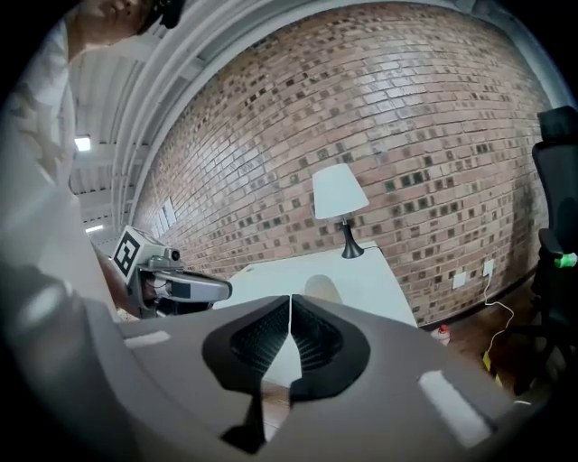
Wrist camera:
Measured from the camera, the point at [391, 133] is 45.5 cm away.
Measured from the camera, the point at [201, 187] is 96.3 cm away.
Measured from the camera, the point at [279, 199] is 73.5 cm away.
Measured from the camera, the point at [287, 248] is 78.7 cm away.
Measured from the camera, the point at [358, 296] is 30.9 cm away.
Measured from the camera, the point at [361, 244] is 61.4 cm away.
